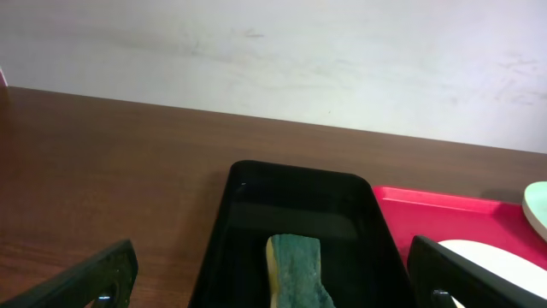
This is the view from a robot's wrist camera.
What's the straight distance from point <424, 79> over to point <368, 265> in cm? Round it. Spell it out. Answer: forty-five centimetres
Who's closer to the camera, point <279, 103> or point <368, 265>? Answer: point <368, 265>
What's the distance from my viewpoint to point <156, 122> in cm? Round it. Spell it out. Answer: fifty-four centimetres
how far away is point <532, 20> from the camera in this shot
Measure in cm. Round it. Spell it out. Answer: fifty-two centimetres
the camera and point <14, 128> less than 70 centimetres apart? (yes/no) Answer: yes
